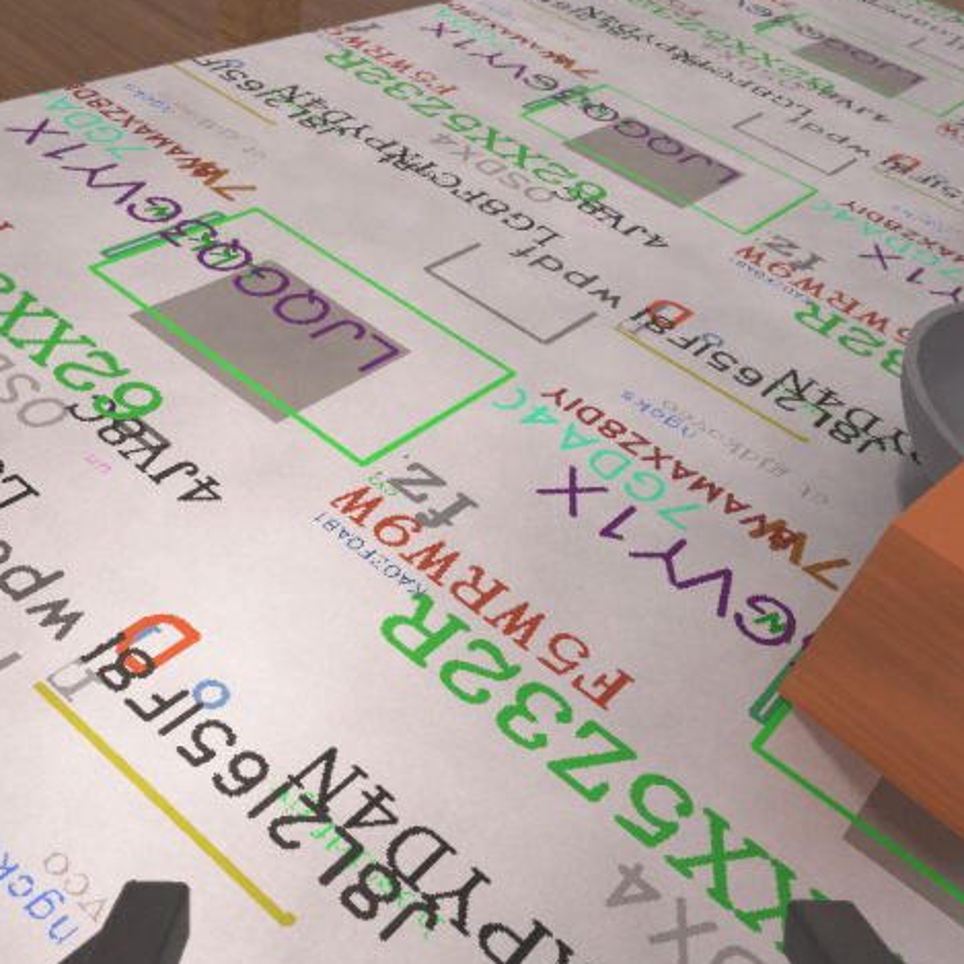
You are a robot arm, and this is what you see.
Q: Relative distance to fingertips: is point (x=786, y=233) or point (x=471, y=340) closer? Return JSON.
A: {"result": "point (x=471, y=340)"}
